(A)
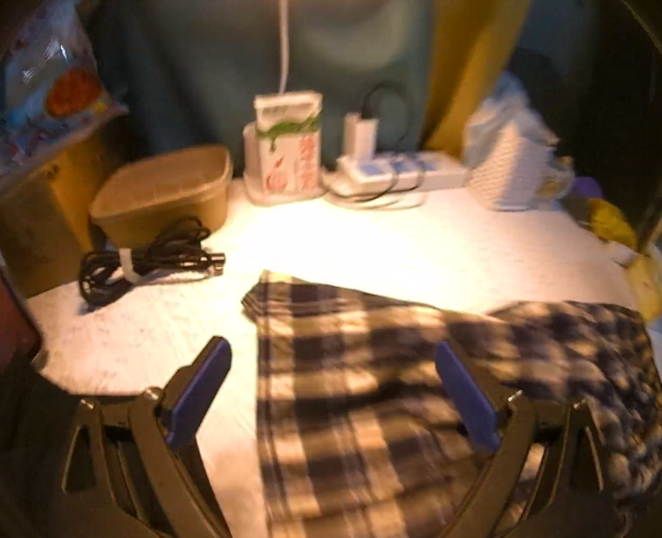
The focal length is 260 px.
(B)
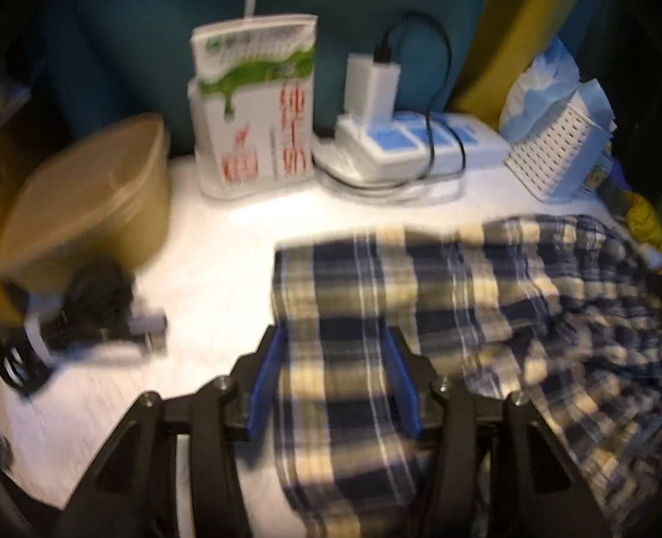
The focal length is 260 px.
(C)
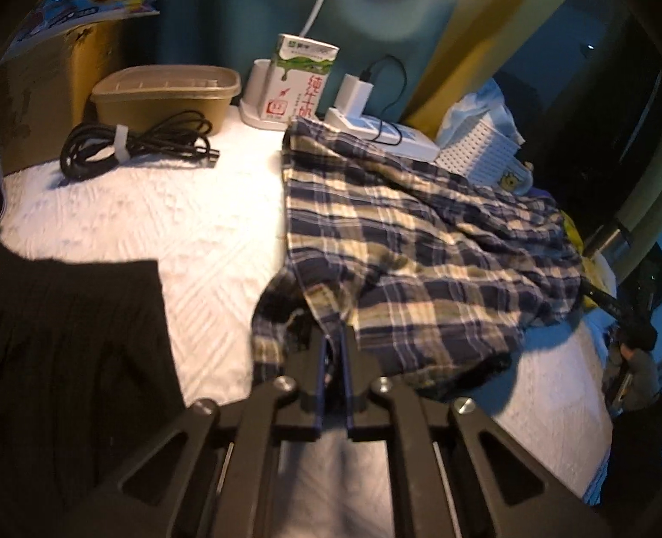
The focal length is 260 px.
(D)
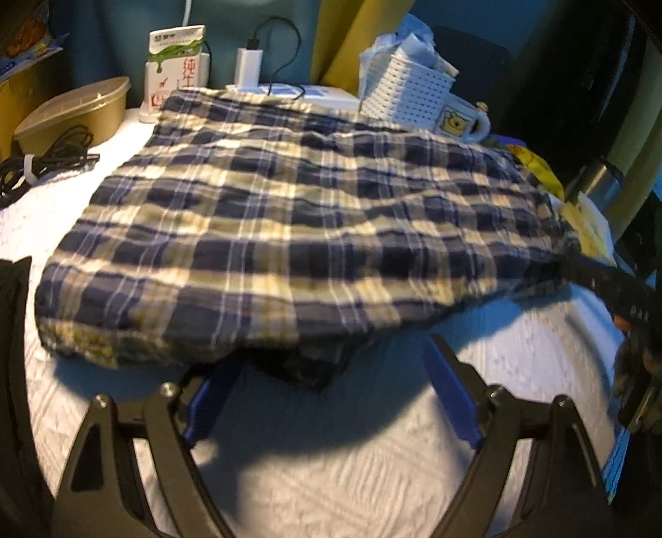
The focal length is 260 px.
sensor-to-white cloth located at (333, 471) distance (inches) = 4.0
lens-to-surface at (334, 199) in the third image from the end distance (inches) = 7.6
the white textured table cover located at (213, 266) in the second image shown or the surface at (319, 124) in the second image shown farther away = surface at (319, 124) in the second image shown
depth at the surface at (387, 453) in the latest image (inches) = 4.4
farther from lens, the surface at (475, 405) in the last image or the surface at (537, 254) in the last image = surface at (537, 254) in the last image
